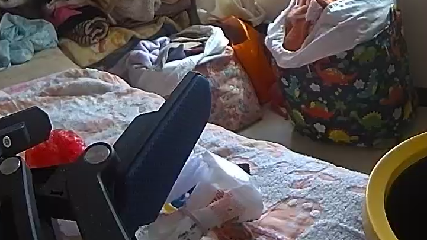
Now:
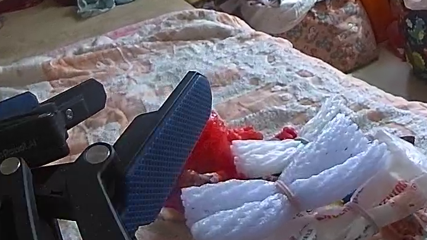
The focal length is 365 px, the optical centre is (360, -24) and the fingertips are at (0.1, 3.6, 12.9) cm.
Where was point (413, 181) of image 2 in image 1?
[229, 190]
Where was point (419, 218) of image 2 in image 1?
[250, 229]
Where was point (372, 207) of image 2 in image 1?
[196, 209]
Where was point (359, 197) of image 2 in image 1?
[187, 202]
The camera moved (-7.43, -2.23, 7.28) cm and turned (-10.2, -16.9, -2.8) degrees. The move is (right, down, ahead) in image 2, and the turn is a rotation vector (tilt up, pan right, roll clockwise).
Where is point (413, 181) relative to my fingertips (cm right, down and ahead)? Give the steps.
In image 1: (229, 190)
Lens distortion: too large to triangulate
Estimated depth ≈ 23.8 cm
Right of the camera ≈ 3.9 cm
Down from the camera ≈ 15.2 cm
Offset = (right, down, depth) − fingertips = (3.9, 15.2, 23.8) − (0.1, 3.6, 12.9) = (3.8, 11.6, 10.9) cm
Between the fingers? no
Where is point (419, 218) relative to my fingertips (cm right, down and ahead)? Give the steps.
In image 1: (250, 229)
Lens distortion: too large to triangulate
Estimated depth ≈ 26.0 cm
Right of the camera ≈ 5.0 cm
Down from the camera ≈ 20.8 cm
Offset = (right, down, depth) − fingertips = (5.0, 20.8, 26.0) − (0.1, 3.6, 12.9) = (4.9, 17.2, 13.1) cm
Between the fingers? no
